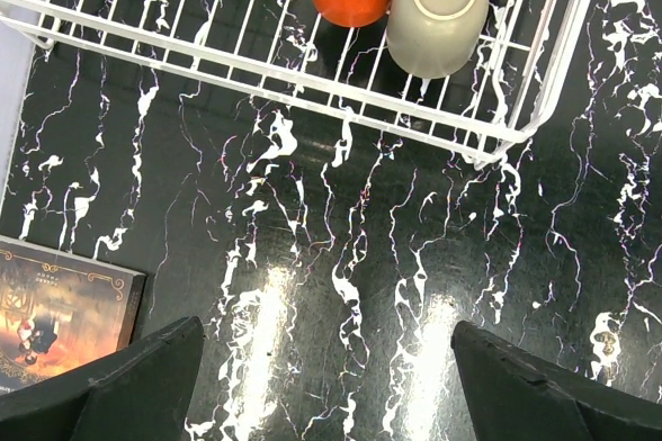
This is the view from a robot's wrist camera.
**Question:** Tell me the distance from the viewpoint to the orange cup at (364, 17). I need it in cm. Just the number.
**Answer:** 31.6

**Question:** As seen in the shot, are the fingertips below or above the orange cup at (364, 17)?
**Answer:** below

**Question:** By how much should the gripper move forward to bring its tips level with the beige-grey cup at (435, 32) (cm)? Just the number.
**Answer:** 21.2

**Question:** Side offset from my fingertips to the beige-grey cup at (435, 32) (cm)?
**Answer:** 6.4 right

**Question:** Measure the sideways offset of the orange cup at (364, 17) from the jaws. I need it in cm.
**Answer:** 2.1 right

